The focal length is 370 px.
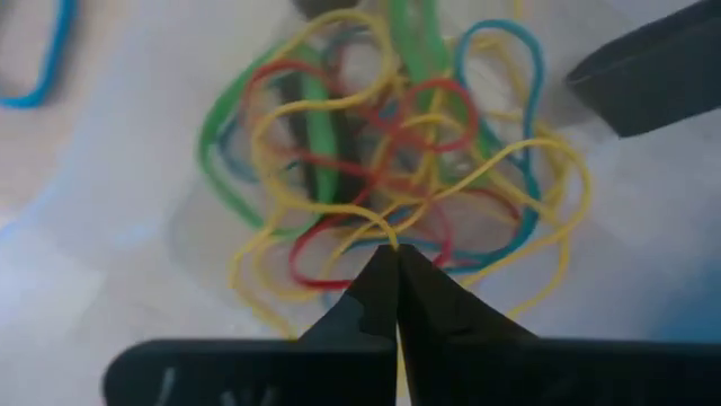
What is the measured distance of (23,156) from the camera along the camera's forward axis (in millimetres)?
144

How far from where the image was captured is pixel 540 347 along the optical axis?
0.110 feet

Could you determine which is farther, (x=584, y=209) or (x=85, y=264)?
(x=85, y=264)

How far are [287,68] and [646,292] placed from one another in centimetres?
15.7

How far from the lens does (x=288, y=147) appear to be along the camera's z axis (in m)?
0.131

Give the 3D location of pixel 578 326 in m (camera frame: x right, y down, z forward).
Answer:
(0.086, 0.050, 0.141)

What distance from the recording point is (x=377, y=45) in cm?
12.3

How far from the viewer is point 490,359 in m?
0.043

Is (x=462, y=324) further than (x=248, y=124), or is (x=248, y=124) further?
(x=248, y=124)

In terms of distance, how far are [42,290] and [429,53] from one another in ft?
0.614

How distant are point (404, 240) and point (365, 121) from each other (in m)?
0.045

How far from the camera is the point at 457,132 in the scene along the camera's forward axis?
4.88 inches

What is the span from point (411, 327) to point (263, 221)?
82 millimetres

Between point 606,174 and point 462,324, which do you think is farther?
point 606,174

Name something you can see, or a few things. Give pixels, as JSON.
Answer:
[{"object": "yellow rubber band", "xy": [383, 227]}]

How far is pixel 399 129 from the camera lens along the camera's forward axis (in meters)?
0.125

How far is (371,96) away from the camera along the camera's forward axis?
12.4 centimetres

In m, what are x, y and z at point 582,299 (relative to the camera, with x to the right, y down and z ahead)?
(0.086, 0.039, 0.139)
